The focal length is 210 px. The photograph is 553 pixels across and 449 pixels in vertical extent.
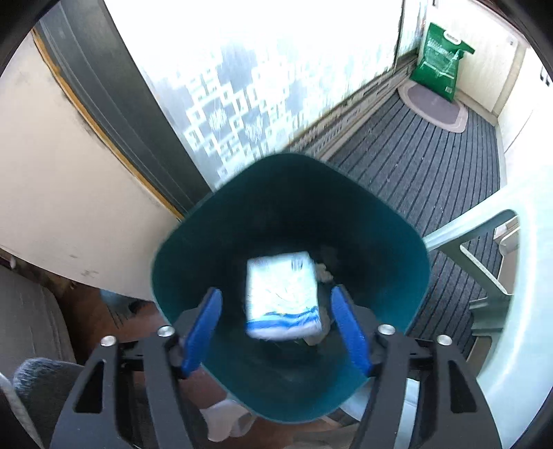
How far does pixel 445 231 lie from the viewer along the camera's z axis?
0.738 ft

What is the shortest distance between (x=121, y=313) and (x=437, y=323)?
96.9 cm

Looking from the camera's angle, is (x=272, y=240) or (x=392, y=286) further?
(x=272, y=240)

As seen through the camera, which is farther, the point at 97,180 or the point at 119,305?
the point at 119,305

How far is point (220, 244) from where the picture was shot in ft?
0.889

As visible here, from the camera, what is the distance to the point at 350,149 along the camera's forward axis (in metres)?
0.574

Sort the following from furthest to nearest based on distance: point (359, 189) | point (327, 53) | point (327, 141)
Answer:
1. point (327, 141)
2. point (327, 53)
3. point (359, 189)

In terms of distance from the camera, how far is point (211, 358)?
16.4cm

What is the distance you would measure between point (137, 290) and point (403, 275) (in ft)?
1.123

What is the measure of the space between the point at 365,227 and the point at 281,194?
11.6 centimetres

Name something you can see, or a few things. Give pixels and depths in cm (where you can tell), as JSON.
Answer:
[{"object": "teal bin", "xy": [397, 241], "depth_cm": 20.0}, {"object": "pale plastic chair", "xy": [500, 262]}, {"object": "patterned frosted glass panel", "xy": [249, 86]}, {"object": "green bag", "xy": [441, 65]}, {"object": "tissue pack", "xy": [282, 294]}]

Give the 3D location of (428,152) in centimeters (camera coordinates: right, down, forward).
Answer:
(51.8, -27.6, 54.8)

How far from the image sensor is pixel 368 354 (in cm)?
6.5

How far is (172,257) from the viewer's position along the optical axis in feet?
0.669

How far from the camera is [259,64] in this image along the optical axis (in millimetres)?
226

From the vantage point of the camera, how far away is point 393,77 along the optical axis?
60.1 centimetres

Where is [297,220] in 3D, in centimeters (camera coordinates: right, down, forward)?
(3.4, -1.9, 33.9)

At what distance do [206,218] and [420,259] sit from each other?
22.5 cm
